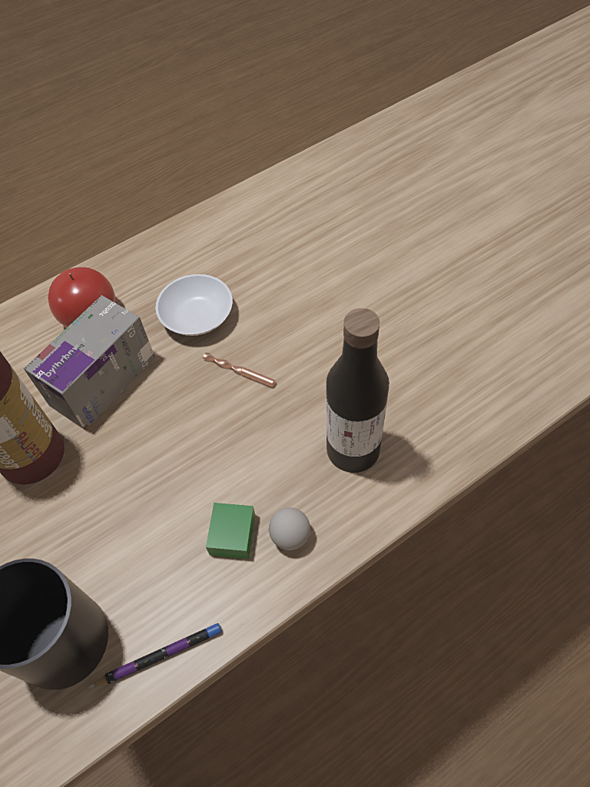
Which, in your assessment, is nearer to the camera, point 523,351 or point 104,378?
point 104,378

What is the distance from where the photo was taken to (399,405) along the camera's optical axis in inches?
30.83

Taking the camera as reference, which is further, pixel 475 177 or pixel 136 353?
pixel 475 177

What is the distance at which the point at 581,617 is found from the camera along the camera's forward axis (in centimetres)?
139.1

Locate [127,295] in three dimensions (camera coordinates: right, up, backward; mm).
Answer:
(-223, 130, -890)

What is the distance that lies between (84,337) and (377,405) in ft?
1.137

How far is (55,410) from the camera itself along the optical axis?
2.622 feet

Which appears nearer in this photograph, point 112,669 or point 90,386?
point 112,669

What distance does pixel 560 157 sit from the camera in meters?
0.996

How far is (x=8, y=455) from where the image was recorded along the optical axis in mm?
691

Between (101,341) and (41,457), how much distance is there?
142mm

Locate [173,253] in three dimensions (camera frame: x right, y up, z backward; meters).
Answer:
(-0.168, 0.194, -0.926)

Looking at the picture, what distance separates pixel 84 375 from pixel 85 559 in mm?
196

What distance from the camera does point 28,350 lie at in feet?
2.783

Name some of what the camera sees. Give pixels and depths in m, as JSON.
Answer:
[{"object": "box", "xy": [91, 361], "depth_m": 0.735}, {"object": "bowl", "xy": [193, 304], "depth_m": 0.871}]

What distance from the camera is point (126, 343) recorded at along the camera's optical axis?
2.523 ft

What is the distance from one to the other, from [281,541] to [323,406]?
0.602 feet

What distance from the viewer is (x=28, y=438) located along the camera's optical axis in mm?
692
